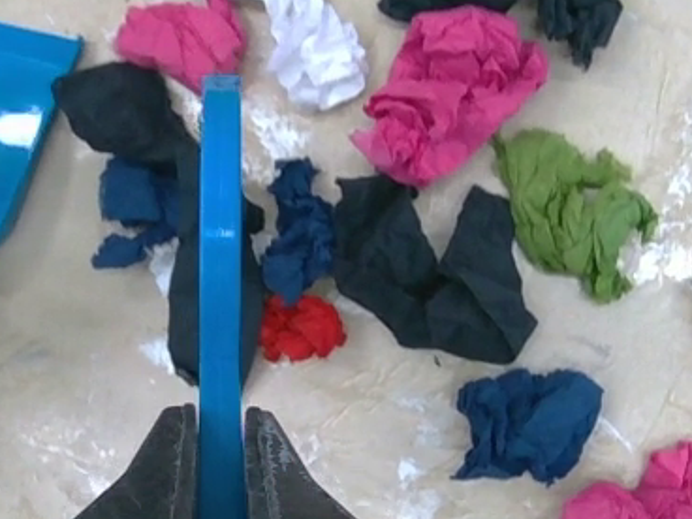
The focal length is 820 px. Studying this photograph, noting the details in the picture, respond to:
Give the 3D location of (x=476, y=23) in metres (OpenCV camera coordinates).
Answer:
(0.044, -0.083, 0.305)

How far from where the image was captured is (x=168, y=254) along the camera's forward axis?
13.15 inches

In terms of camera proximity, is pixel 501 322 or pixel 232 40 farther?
pixel 232 40

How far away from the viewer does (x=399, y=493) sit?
0.329 meters

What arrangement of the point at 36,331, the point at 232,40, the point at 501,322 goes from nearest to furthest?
the point at 501,322 < the point at 232,40 < the point at 36,331

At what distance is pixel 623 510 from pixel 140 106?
236mm

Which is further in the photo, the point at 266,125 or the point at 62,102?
the point at 266,125

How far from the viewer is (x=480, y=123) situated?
0.306 meters

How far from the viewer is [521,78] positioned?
0.316 m

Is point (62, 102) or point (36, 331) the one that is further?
point (36, 331)

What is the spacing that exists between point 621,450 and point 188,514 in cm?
26.0

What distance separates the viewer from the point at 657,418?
319 mm

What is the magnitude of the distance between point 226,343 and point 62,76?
0.234 m

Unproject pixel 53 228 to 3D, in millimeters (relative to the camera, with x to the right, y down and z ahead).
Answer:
(-131, -14, 355)

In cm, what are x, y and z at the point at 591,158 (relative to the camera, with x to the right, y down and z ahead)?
(9.1, -3.7, 32.8)

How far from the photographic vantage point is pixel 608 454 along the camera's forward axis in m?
0.320

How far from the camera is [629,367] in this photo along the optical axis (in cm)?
32.1

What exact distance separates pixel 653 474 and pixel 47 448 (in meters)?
0.249

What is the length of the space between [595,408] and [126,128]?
0.207 meters

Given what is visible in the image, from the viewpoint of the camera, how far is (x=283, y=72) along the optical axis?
0.326 metres

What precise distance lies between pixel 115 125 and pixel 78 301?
84mm

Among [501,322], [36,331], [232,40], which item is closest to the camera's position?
[501,322]

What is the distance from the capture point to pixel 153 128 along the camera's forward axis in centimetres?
32.8
